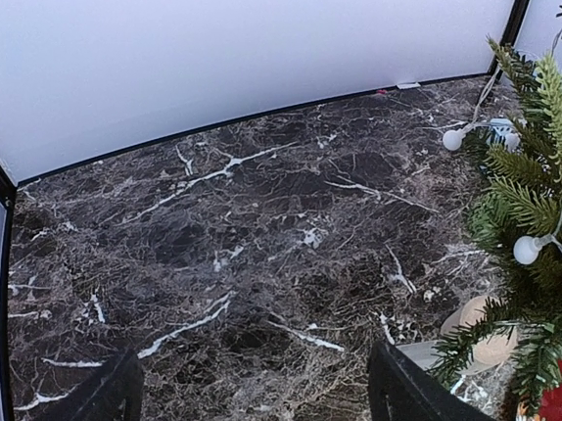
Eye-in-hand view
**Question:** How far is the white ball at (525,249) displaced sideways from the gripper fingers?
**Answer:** 14.3 cm to the right

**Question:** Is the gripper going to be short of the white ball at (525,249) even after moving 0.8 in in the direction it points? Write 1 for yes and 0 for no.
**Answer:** 1

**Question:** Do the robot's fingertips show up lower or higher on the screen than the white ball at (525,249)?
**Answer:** lower

